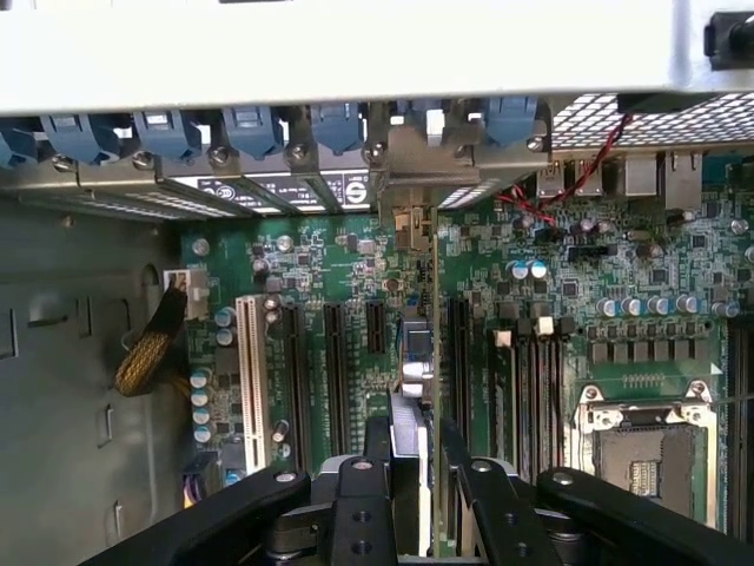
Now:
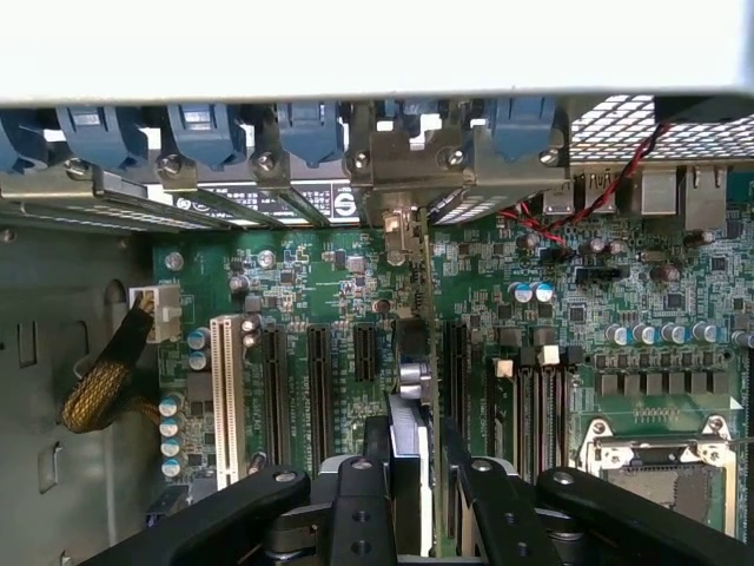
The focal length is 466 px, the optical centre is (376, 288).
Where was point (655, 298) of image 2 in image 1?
[641, 274]
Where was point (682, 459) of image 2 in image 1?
[668, 420]
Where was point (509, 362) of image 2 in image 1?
[508, 333]
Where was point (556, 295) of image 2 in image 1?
[550, 272]
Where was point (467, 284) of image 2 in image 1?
[468, 264]
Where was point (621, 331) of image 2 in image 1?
[610, 304]
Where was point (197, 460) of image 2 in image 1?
[225, 428]
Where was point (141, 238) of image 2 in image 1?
[171, 226]
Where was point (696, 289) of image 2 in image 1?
[679, 264]
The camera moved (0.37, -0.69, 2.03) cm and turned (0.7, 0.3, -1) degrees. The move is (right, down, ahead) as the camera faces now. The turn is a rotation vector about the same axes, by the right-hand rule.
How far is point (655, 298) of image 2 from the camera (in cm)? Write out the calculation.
In image 1: (641, 274)
Lens distortion: small
Without the rotation = (641, 274) rotated by (-0.7, -0.3, 1) degrees = (638, 284)
Shift in x = 638 − 655 = -17 px
Pixels from centre = 638 − 376 = 262 px
Depth = (focal length × move right − pixels from centre × move ahead) ÷ shift = (466 × 0.37 − 262 × 2.03) ÷ (-17) = (172.42 − 531.86) ÷ (-17) = -359.44 ÷ (-17) = 21.1 cm
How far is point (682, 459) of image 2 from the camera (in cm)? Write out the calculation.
In image 1: (668, 420)
Lens distortion: small
Without the rotation = (668, 420) rotated by (-0.7, -0.3, 1) degrees = (663, 431)
Shift in y = 431 − 459 = -28 px
Pixels from centre = 431 − 288 = 143 px
Depth = (focal length × move down − pixels from centre × move ahead) ÷ shift = (466 × (-0.69) − 143 × 2.03) ÷ (-28) = (-321.54 − 290.29) ÷ (-28) = -611.83 ÷ (-28) = 21.9 cm
